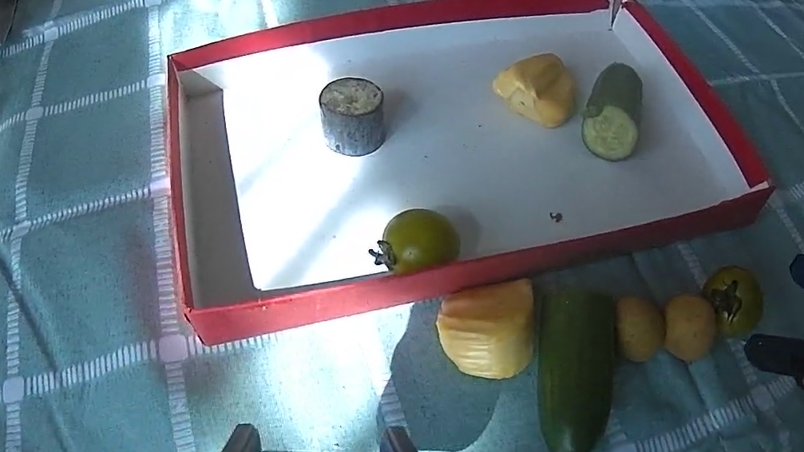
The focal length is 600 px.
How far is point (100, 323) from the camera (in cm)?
27.9
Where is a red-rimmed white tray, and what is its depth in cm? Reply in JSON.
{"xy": [277, 220], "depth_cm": 30.1}
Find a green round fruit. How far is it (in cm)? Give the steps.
Pixel: (419, 238)
Opposite edges: (405, 210), (420, 269)
Size in the image = sqrt((420 - 405)^2 + (269 - 210)^2) = 61 px
Real size ≈ 2.7 cm
Distance = focal length * real size / size in the image = 600 * 2.7 / 61 = 26.6 cm
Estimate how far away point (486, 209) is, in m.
0.29
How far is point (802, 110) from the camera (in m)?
0.33
